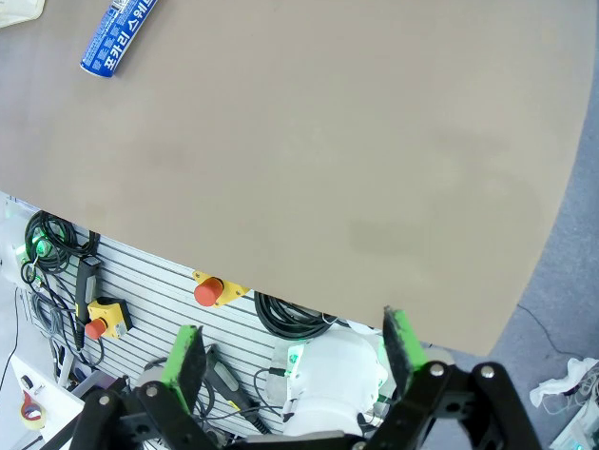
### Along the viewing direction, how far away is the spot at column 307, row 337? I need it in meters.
Looks like 0.557 m.

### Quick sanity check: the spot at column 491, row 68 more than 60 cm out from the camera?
no

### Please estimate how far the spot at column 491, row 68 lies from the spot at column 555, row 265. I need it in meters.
About 1.250 m.

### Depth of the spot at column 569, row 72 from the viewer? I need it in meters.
0.273 m from the camera.

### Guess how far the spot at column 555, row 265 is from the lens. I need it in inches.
The camera is 44.8 in from the spot at column 555, row 265.

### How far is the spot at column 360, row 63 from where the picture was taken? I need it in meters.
About 0.328 m from the camera.

